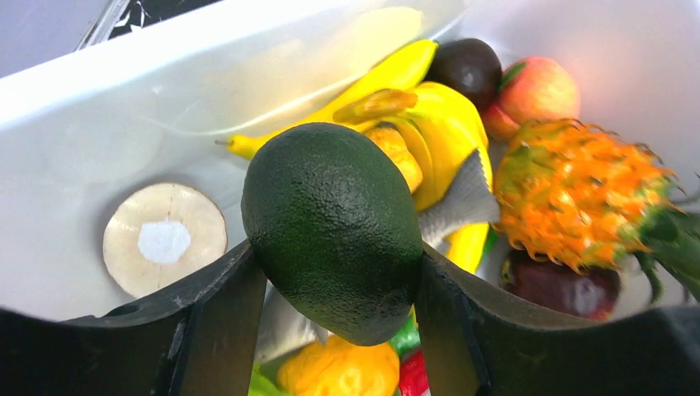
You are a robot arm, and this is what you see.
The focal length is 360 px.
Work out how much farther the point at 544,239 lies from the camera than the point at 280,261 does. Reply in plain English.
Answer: Something like 12.6 centimetres.
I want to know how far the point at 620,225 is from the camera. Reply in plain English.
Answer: I'd say 21.5 centimetres.
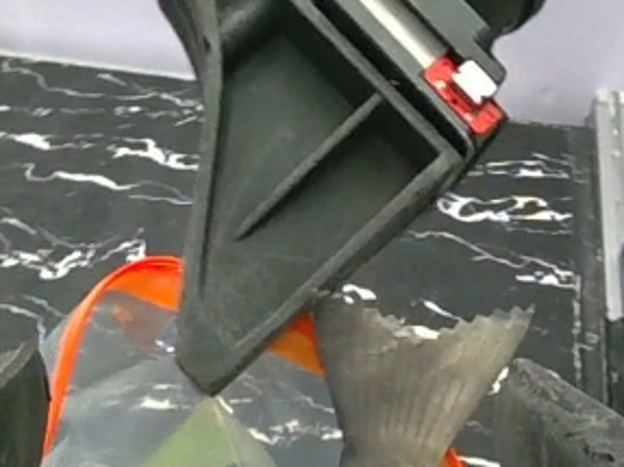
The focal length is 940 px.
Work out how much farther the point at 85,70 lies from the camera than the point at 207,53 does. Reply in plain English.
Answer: Something like 54.9 centimetres.
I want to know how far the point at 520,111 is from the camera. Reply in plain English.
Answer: I'd say 80.7 centimetres.
